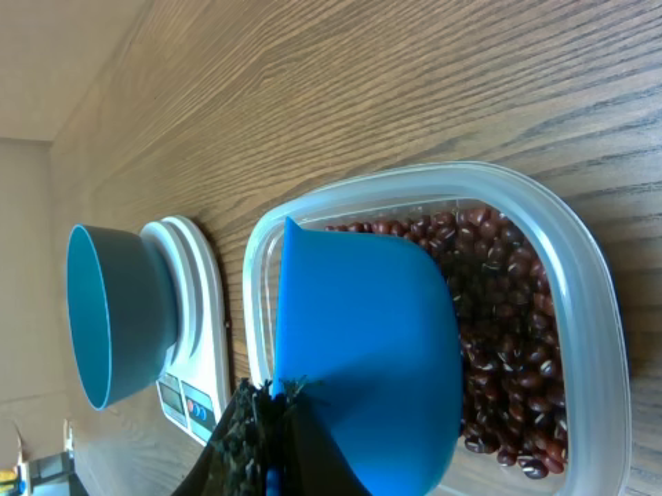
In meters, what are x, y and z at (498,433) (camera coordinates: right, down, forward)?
(0.059, 0.066, 0.165)

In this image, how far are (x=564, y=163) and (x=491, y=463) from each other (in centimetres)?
13.5

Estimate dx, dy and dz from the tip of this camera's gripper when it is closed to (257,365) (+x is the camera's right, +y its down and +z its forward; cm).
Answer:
(-2.7, 2.6, 13.1)

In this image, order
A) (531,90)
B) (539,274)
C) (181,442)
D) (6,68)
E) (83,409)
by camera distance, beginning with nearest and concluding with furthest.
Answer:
(539,274) < (531,90) < (181,442) < (6,68) < (83,409)

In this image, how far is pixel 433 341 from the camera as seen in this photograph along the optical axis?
0.117 metres

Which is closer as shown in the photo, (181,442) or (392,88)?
(392,88)

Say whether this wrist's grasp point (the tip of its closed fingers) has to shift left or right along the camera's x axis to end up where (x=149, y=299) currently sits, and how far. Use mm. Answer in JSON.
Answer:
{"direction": "left", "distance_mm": 137}

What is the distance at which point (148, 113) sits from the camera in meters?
0.510

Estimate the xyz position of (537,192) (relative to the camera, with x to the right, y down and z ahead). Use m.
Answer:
(0.056, -0.015, 0.130)

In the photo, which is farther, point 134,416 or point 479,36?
point 134,416

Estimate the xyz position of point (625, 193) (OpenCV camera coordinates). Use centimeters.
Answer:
(10.3, -1.9, 16.9)

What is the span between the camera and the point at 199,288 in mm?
376

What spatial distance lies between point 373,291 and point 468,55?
142mm

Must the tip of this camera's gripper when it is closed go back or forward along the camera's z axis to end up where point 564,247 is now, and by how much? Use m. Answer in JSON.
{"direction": "forward", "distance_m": 0.026}

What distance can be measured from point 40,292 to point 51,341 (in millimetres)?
125

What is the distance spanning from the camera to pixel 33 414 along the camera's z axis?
102.0 centimetres

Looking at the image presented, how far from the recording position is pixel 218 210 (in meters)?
0.394

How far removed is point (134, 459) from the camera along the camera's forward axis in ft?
2.086

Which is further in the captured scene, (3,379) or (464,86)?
(3,379)

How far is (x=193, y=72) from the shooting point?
0.413m

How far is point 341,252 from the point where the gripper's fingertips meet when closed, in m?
0.050

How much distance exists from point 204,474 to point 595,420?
10.0 cm

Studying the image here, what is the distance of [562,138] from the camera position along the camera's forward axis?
0.183 m

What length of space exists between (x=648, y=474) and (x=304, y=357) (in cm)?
14.4

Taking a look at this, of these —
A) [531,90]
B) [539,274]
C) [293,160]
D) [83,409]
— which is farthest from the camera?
[83,409]

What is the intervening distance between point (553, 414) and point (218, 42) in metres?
0.365

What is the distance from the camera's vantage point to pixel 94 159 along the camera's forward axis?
0.708m
